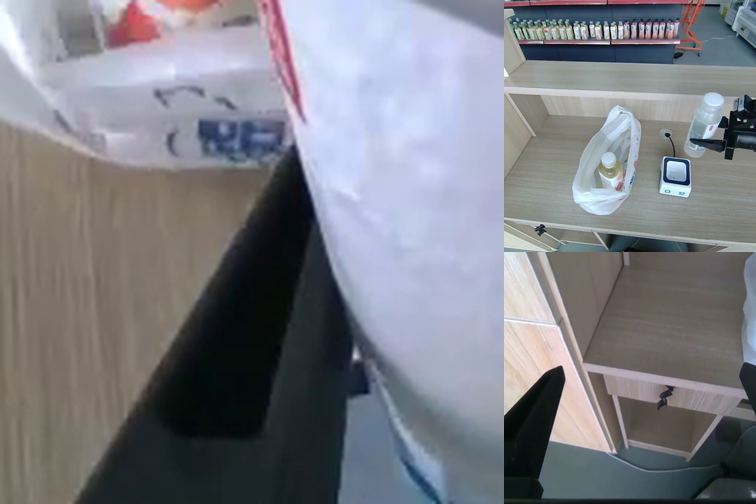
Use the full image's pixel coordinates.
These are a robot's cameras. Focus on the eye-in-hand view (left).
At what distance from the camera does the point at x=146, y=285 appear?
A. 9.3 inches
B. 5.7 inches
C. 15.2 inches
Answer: C
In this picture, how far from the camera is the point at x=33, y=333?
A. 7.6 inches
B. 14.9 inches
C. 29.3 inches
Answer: B
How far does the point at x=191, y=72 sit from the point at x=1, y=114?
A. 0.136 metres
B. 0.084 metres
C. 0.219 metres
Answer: B
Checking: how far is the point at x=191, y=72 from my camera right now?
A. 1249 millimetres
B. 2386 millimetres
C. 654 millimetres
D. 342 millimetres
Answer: D
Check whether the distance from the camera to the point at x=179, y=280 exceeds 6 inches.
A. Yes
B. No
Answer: A
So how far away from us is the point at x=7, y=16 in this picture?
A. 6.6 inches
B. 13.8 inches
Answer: B
